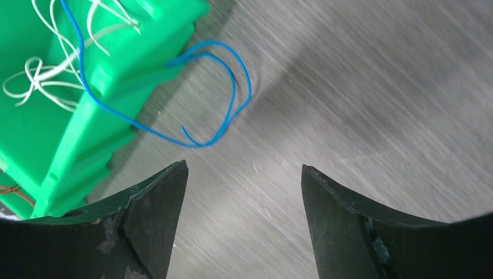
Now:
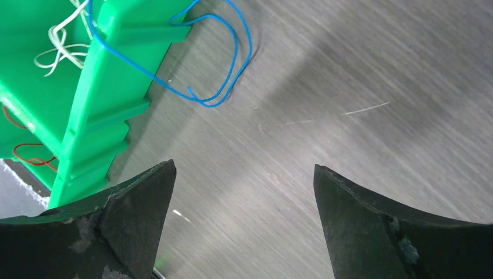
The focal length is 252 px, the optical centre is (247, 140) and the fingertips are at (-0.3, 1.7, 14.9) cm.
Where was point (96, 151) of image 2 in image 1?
[77, 184]
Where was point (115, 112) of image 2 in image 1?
[100, 149]
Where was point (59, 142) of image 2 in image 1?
[37, 186]
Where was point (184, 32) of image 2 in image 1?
[178, 70]
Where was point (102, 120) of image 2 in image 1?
[86, 159]
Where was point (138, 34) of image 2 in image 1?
[131, 82]
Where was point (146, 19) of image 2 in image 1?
[143, 67]
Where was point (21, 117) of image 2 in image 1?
out of view
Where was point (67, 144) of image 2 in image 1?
[47, 187]
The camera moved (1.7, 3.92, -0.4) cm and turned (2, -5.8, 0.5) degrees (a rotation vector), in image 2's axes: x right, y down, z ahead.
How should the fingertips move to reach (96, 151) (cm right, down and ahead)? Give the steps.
Match in image 1: (77, 184)
Lens distortion: small
With the camera's turn undone = (77, 184) rotated by (-2, 5.8, -0.5) degrees = (111, 192)
Disparity in y = 192 − 151 = 41 px
Pixels from centre = 192 − 140 = 52 px
Depth = (focal length × move down − pixels from centre × move ahead) / disparity = (252 × 3.92 − 52 × (-0.4)) / 41 = (987.84 − (-20.8)) / 41 = 1008.64 / 41 = 24.6 cm
Right of the camera ≈ -14.9 cm
Down from the camera ≈ 1.1 cm
From the fingertips = (right, down, depth) − fingertips = (-14.9, 1.1, 24.6) − (-0.3, 1.7, 14.9) = (-14.6, -0.6, 9.7) cm
Would closing now pinch that exact spot? no
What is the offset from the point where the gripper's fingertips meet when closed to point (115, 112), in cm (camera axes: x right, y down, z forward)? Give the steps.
Match in image 1: (100, 149)
Lens distortion: small
With the camera's turn undone = (100, 149) rotated by (-2, 5.8, -0.5) degrees = (132, 158)
Disparity in y = 158 − 112 = 46 px
Pixels from centre = 158 − 140 = 18 px
Depth = (focal length × move down − pixels from centre × move ahead) / disparity = (252 × 3.92 − 18 × (-0.4)) / 46 = (987.84 − (-7.2)) / 46 = 995.04 / 46 = 21.6 cm
Right of the camera = (x − centre x) × depth / focal length = (115 − 247) × 21.6 / 252 = -11.3 cm
Down from the camera = (y − centre y) × depth / focal length = (112 − 140) × 21.6 / 252 = -2.4 cm
From the fingertips = (right, down, depth) − fingertips = (-11.3, -2.4, 21.6) − (-0.3, 1.7, 14.9) = (-11.0, -4.1, 6.7) cm
Would closing now pinch that exact spot? no
